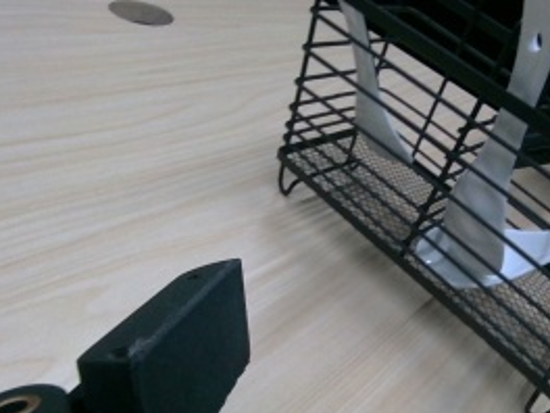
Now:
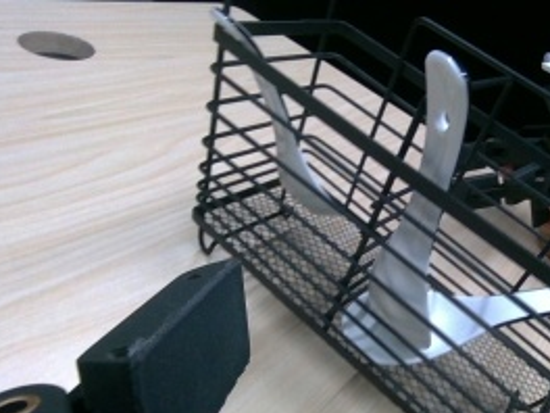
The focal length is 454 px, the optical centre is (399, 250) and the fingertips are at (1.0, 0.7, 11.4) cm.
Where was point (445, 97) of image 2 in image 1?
[544, 17]
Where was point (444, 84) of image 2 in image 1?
[545, 3]
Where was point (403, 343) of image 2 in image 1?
[478, 263]
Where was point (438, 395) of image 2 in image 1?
[512, 312]
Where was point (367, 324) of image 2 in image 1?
[446, 246]
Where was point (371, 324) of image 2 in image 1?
[450, 246]
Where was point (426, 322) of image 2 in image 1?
[506, 241]
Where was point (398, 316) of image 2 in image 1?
[478, 238]
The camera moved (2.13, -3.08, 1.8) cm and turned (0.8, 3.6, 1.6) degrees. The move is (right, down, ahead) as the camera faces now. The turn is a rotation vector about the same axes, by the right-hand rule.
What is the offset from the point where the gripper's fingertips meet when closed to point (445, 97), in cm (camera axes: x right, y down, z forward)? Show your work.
Same point in image 1: (544, 17)
Lens distortion: small
Without the rotation = (544, 17) rotated by (-0.8, -3.6, -1.6) degrees = (506, 25)
Shift in y = 25 - 97 = -72 px
Pixels from centre = 25 - 250 = -225 px
Depth = (focal length * move down - pixels from centre * move ahead) / shift = (454 * (-3.08) - (-225) * 1.8) / (-72) = (-1398.32 - (-405)) / (-72) = -993.32 / (-72) = 13.8 cm
Right of the camera = (x - centre x) * depth / focal length = (445 - 399) * 13.8 / 454 = 1.4 cm
Down from the camera = (y - centre y) * depth / focal length = (97 - 250) * 13.8 / 454 = -4.7 cm
Offset = (right, down, depth) - fingertips = (1.4, -4.7, 13.8) - (1.0, 0.7, 11.4) = (0.4, -5.4, 2.4) cm
Would the fingertips close on that exact spot? no
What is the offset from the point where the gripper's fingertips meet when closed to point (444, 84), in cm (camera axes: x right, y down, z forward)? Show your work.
Same point in image 1: (545, 3)
Lens distortion: small
Without the rotation = (545, 3) rotated by (-0.8, -3.6, -1.6) degrees = (507, 12)
Shift in y = 12 - 84 = -72 px
Pixels from centre = 12 - 250 = -238 px
Depth = (focal length * move down - pixels from centre * move ahead) / shift = (454 * (-3.08) - (-238) * 1.8) / (-72) = (-1398.32 - (-428.4)) / (-72) = -969.92 / (-72) = 13.5 cm
Right of the camera = (x - centre x) * depth / focal length = (444 - 399) * 13.5 / 454 = 1.3 cm
Down from the camera = (y - centre y) * depth / focal length = (84 - 250) * 13.5 / 454 = -4.9 cm
Offset = (right, down, depth) - fingertips = (1.3, -4.9, 13.5) - (1.0, 0.7, 11.4) = (0.3, -5.6, 2.1) cm
Would the fingertips close on that exact spot? no
